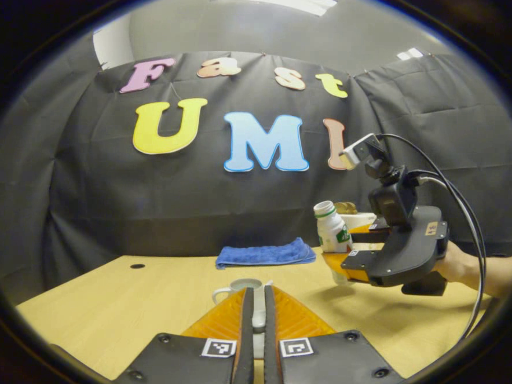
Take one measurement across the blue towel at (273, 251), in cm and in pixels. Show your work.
Real span: about 35.5 cm
Edge pixels: (218, 256), (312, 249)
Apparent span = sqrt((312 - 218)^2 + (256 - 249)^2) = 94 px
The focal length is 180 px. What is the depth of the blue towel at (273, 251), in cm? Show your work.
Depth = focal length * real span / apparent span = 180 * 35.5 / 94 = 68.0 cm
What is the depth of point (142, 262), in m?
0.623
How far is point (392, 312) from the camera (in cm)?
22.0
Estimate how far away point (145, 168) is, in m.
0.670
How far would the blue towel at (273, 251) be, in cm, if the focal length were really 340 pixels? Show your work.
Depth = focal length * real span / apparent span = 340 * 35.5 / 94 = 128.4 cm
